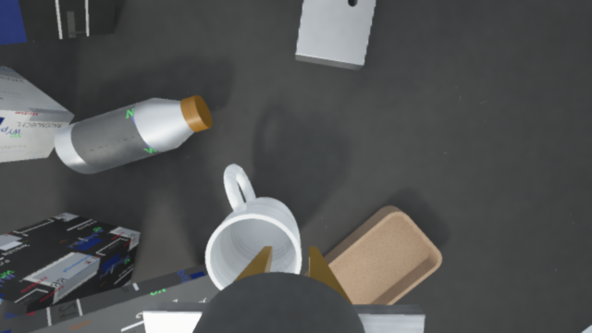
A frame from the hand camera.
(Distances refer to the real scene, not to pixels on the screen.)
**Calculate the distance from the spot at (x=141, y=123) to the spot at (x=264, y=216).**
13 centimetres.

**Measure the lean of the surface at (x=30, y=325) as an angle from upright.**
0°.

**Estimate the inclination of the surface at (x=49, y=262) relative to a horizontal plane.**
90°.

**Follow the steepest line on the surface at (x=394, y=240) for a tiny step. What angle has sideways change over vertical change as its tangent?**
90°.

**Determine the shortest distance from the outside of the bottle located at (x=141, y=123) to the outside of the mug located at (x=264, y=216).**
4 centimetres.

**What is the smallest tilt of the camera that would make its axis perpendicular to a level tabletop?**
9°.

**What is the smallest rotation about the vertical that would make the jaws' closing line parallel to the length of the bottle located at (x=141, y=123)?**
16°.

